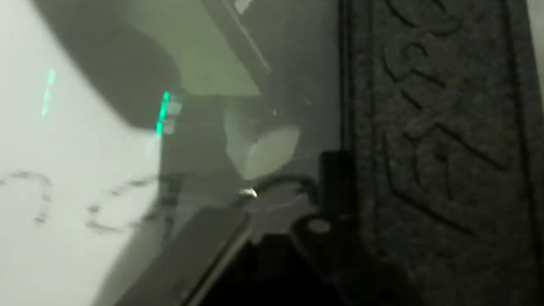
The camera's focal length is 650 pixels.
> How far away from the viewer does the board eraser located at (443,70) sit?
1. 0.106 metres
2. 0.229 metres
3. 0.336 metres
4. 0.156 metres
4. 0.156 metres
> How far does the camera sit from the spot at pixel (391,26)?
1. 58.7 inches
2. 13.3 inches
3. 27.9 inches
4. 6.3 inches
4. 6.3 inches
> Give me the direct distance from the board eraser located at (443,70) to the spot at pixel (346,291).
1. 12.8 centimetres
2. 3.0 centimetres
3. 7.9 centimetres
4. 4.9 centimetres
3. 7.9 centimetres
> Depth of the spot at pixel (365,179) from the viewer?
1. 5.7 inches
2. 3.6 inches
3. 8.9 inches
1. 5.7 inches
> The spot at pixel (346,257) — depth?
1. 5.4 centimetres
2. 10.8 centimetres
2. 10.8 centimetres
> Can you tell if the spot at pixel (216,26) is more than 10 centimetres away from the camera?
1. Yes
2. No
1. Yes
